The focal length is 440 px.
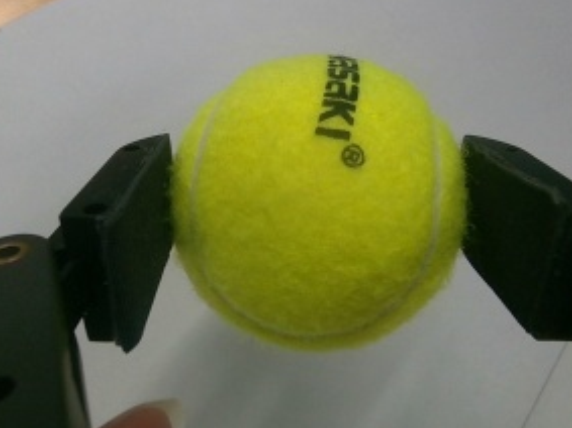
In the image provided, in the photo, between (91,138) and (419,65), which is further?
(419,65)

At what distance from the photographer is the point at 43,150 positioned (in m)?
0.19

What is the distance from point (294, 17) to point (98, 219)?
21.1 centimetres

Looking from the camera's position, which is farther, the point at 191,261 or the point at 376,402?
the point at 376,402

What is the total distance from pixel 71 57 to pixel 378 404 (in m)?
0.21

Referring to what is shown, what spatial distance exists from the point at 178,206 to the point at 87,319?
3.1 centimetres

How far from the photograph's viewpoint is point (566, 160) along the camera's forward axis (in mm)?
226

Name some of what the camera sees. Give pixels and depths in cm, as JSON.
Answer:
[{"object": "yellow tennis ball", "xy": [318, 198], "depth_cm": 8.6}]

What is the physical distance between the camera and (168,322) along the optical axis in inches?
6.53

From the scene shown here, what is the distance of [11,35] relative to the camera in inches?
8.74

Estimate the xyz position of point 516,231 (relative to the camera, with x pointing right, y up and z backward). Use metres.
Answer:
(0.047, -0.003, -0.089)

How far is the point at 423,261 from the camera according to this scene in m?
0.09

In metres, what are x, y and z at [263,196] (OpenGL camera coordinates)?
(-0.004, 0.003, -0.088)

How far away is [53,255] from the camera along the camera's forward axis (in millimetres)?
76

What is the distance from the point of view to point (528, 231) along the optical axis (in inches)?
3.36

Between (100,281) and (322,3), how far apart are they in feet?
0.76

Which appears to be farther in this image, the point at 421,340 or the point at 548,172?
the point at 421,340

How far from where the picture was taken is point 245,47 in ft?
0.77
